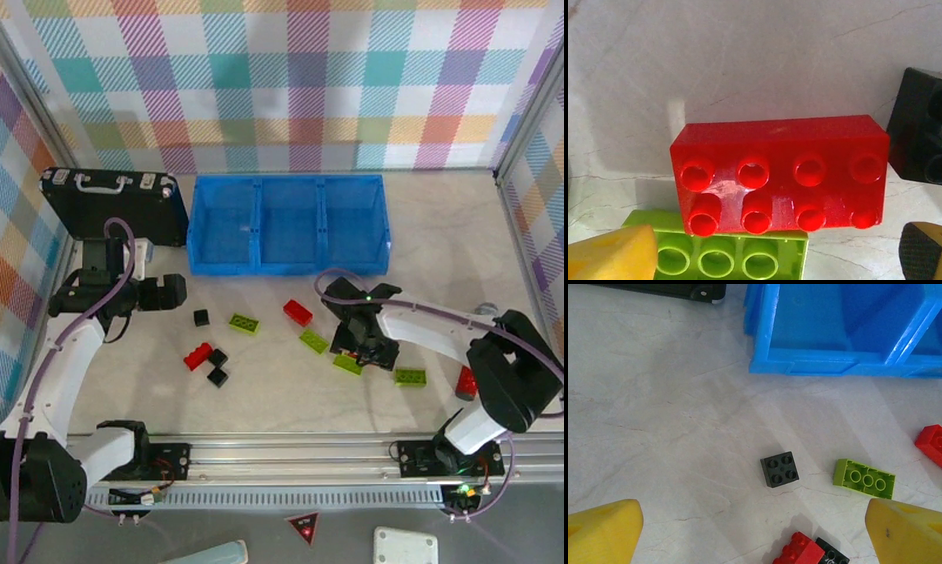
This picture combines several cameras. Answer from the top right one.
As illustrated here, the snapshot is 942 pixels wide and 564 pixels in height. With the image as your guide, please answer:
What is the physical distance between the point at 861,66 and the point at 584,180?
107 millimetres

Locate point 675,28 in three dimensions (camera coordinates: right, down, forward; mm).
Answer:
(-25, -35, 95)

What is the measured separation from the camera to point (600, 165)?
11.5 cm

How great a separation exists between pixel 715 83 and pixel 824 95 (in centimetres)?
3.6

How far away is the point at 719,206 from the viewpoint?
9.6 cm

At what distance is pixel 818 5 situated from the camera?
0.091 m

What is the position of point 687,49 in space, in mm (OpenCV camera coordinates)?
(-21, -29, 98)

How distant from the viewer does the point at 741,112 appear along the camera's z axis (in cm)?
10.5

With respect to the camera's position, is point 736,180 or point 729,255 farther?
point 729,255

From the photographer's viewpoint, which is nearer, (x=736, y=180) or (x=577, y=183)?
(x=736, y=180)

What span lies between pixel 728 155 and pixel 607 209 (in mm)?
62

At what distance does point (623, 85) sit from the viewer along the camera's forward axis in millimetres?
103

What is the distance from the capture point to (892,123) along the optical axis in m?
0.101

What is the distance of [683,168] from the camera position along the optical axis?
0.090 meters

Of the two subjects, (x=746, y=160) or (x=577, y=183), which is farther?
(x=577, y=183)

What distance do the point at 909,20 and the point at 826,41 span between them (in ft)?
0.087

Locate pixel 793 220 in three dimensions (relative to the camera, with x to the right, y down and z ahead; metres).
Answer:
(0.012, 0.025, 0.097)

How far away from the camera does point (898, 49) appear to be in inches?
3.72

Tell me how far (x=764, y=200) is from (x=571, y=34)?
0.260 feet

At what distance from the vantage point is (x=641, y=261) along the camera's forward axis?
88 millimetres
